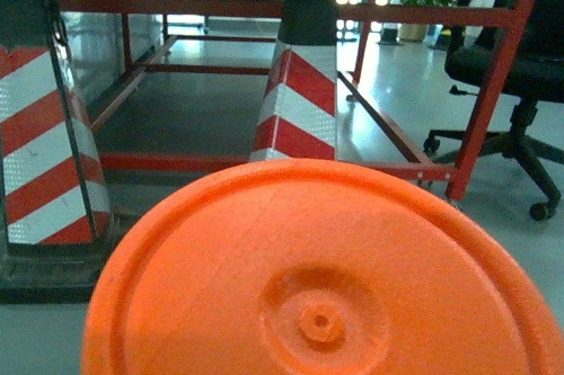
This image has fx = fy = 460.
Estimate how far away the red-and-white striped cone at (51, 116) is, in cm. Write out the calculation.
True size ≈ 58.2 cm
Edge pixels: (41, 300), (58, 9)
Apparent size = √((58 - 41)² + (300 - 9)²) = 291 px
Distance from the camera = focal length × true size / apparent size = 460 × 58.2 / 291 = 92.0 cm
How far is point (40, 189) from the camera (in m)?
0.934
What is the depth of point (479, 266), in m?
0.069
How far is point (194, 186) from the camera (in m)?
0.078
